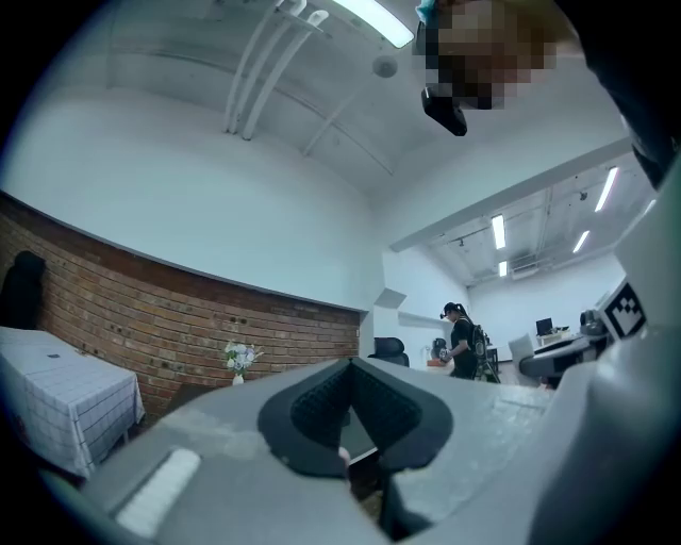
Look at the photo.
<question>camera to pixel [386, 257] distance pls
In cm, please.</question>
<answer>Close to 158 centimetres.</answer>
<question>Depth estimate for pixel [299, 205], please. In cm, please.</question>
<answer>Close to 131 centimetres.</answer>
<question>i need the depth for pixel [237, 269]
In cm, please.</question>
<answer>That's 87 centimetres.</answer>
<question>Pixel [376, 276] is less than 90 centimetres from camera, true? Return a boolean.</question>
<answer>False</answer>
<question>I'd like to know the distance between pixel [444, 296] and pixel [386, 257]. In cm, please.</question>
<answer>Around 225 centimetres, point to point.</answer>
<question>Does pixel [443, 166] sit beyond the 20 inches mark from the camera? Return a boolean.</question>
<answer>True</answer>
